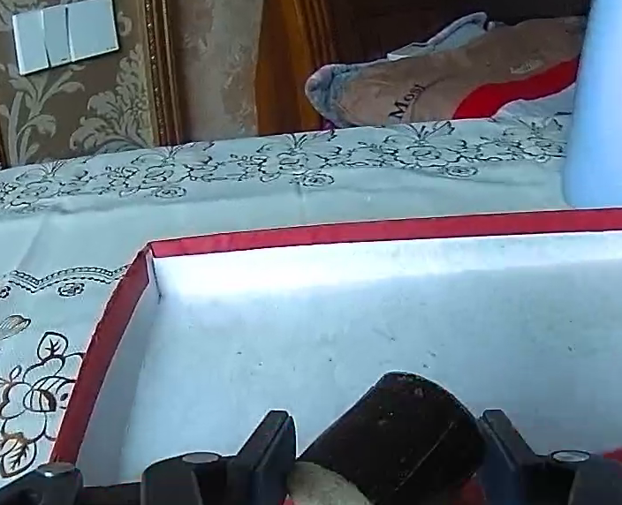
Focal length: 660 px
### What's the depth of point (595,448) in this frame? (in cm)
About 25 centimeters.

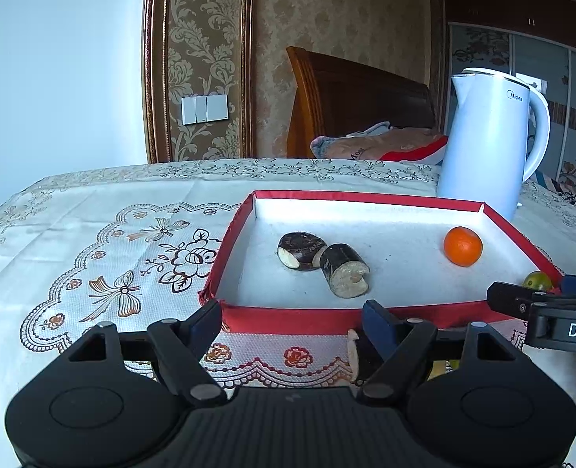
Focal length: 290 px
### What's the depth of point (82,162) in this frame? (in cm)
About 73 centimeters.

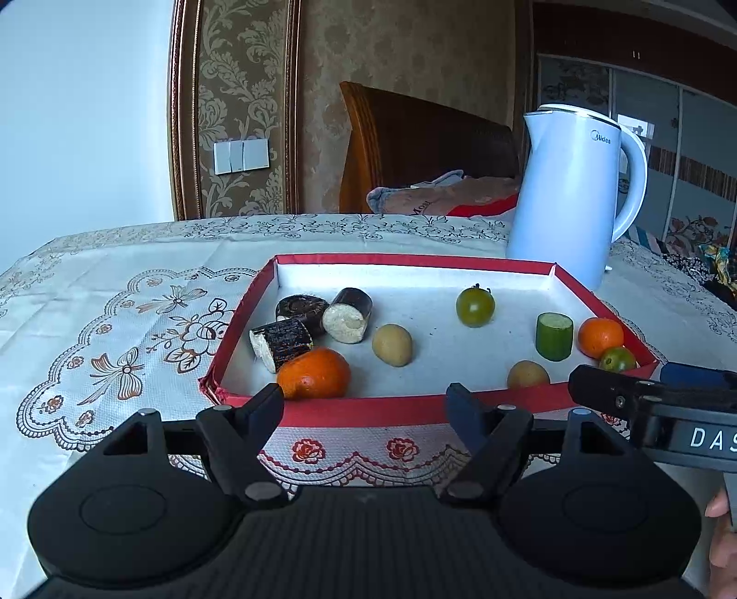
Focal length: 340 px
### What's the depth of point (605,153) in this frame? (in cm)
About 32 centimeters.

